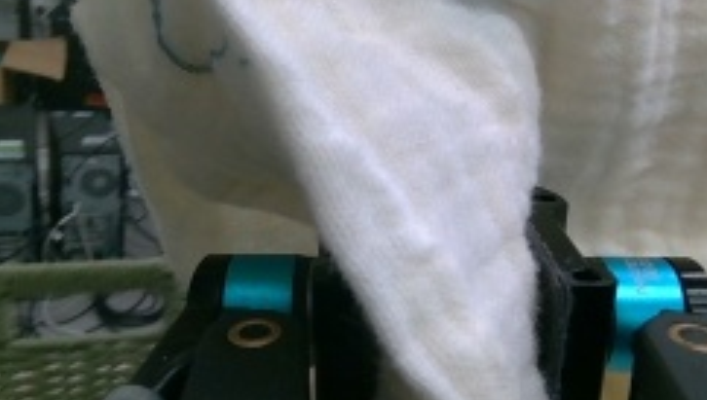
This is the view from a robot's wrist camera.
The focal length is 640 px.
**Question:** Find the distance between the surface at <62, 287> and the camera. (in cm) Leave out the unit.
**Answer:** 34

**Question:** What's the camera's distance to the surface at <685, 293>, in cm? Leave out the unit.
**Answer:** 8

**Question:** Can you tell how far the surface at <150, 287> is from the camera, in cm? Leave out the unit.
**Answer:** 36

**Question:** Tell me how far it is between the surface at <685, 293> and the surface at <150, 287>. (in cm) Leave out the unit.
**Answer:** 33

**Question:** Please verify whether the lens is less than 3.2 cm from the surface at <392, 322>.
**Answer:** No.

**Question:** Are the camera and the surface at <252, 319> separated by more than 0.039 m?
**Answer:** Yes.

